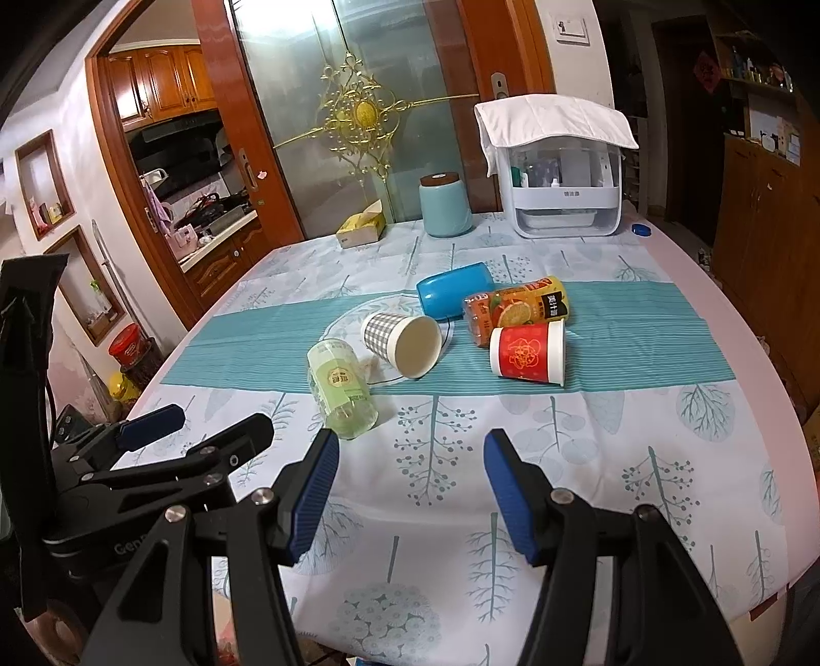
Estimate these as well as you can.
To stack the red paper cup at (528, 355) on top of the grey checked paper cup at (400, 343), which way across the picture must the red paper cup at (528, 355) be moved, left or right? left
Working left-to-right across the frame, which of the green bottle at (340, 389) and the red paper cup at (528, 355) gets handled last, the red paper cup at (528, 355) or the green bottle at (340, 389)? the red paper cup
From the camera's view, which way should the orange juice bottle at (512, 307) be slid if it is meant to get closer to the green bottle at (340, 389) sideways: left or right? left
